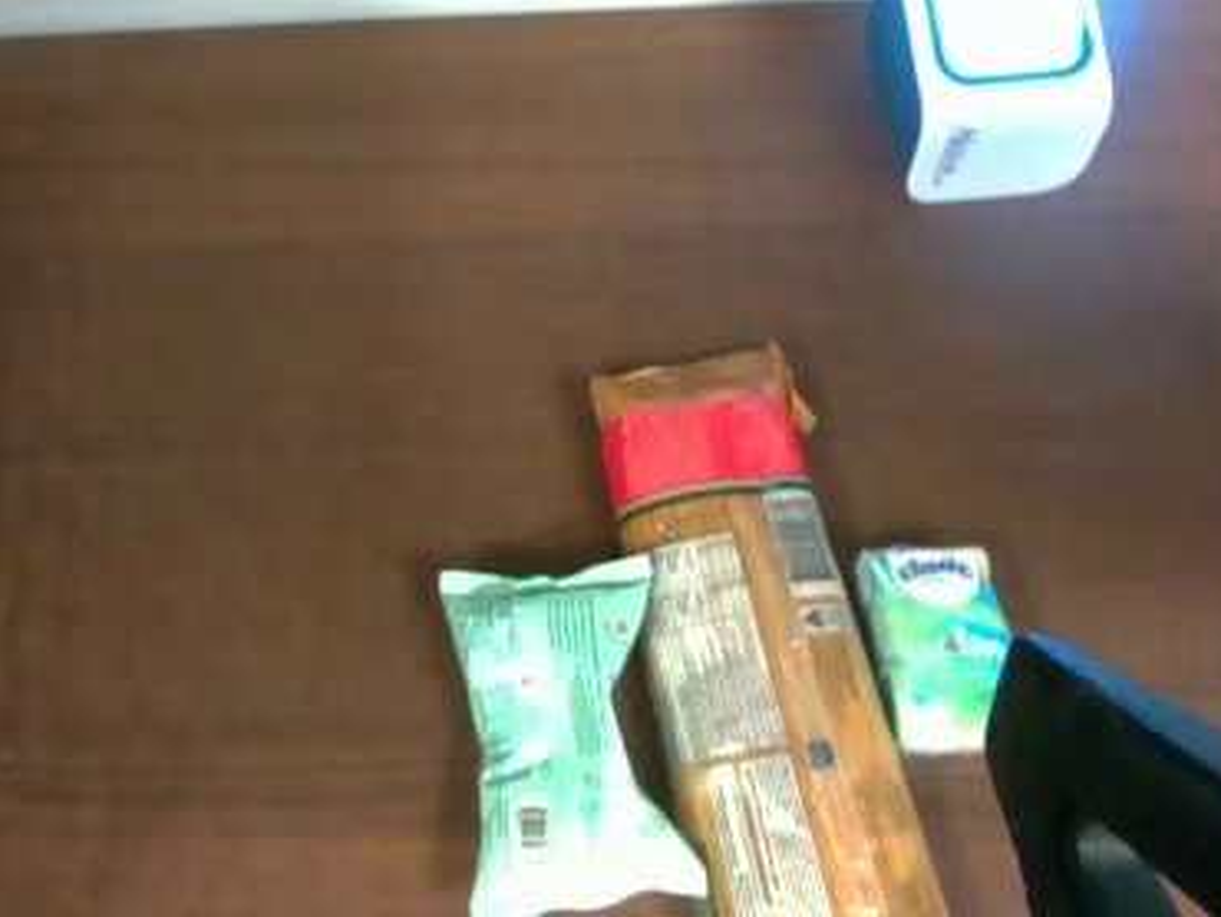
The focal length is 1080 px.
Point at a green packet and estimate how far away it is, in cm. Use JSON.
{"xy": [925, 588], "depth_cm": 41.9}
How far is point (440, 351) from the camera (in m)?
0.518
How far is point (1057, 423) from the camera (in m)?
0.484
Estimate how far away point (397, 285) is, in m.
0.537
